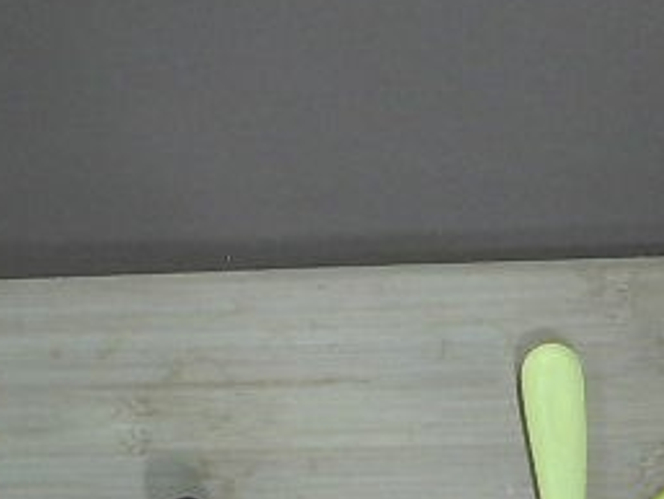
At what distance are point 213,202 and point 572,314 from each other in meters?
0.135

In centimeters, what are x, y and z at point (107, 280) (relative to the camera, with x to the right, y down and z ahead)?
(-8.1, 1.1, 43.0)

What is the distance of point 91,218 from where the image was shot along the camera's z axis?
1.439ft

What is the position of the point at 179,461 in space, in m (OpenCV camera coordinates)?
(-0.056, 0.077, 0.440)

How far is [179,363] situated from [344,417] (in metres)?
0.063

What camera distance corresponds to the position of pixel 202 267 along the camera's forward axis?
444 millimetres

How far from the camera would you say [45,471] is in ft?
1.434

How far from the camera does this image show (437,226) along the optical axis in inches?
17.62

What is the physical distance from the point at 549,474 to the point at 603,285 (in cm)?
6.9

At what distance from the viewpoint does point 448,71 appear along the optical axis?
438 millimetres

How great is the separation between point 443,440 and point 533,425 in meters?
0.032

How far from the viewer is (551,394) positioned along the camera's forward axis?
437 millimetres

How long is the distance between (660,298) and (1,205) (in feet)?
0.789

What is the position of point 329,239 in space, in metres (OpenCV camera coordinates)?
(-0.001, -0.004, 0.446)

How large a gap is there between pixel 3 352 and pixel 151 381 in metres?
0.054

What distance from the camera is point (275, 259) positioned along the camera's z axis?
17.55 inches

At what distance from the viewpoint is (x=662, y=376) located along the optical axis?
44.5 centimetres

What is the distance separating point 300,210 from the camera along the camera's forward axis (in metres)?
0.443
